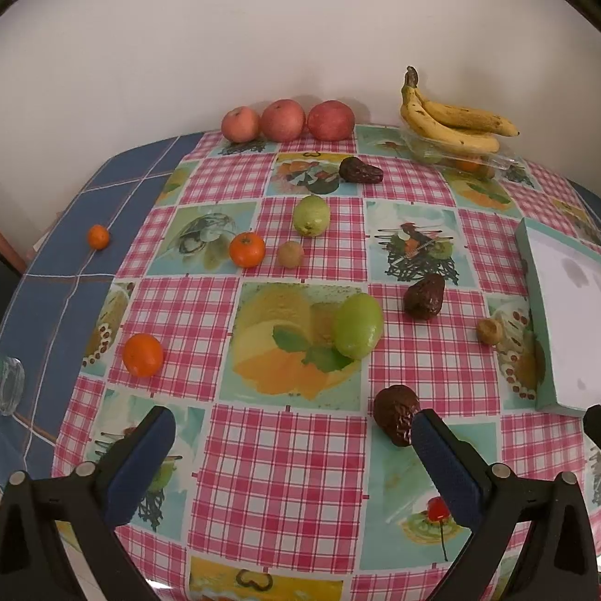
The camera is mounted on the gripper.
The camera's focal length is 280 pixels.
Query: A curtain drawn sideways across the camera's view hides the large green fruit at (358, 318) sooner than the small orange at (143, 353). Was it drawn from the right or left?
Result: right
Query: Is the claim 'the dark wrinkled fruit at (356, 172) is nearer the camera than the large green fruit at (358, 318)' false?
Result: yes
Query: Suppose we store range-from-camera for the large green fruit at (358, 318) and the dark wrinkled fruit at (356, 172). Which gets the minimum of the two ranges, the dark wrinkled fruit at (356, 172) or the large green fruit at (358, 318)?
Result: the large green fruit
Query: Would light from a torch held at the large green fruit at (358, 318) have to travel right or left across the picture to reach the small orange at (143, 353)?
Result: left
